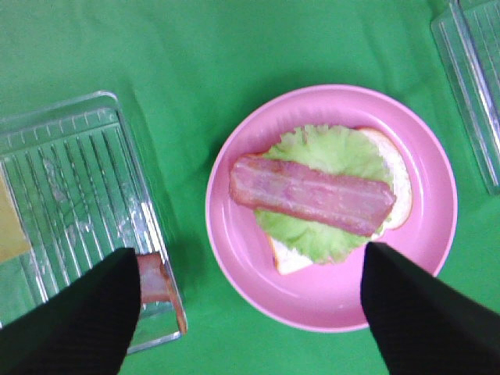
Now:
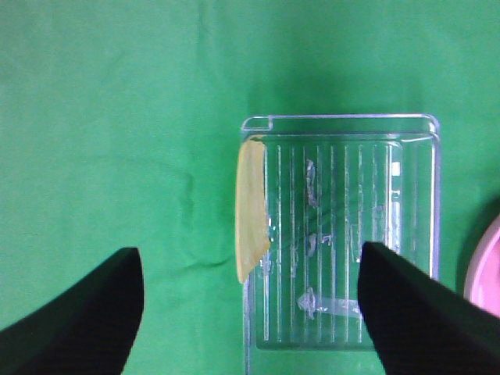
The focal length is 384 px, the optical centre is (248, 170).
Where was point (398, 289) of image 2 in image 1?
on the gripper
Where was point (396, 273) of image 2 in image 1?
on the gripper
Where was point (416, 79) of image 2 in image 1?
[120, 61]
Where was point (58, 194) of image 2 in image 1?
out of view
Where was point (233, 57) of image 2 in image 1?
out of view
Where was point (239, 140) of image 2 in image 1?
out of view
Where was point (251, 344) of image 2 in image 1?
hidden
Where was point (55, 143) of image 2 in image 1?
out of view
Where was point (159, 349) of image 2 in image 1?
out of view
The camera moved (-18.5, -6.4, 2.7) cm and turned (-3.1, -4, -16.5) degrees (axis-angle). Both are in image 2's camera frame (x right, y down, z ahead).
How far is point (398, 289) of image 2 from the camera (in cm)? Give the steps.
Match in image 1: it moves with the camera, so can't triangulate
Depth ≈ 9.4 cm
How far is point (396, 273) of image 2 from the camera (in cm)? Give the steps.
Match in image 1: it moves with the camera, so can't triangulate
Depth ≈ 9.7 cm
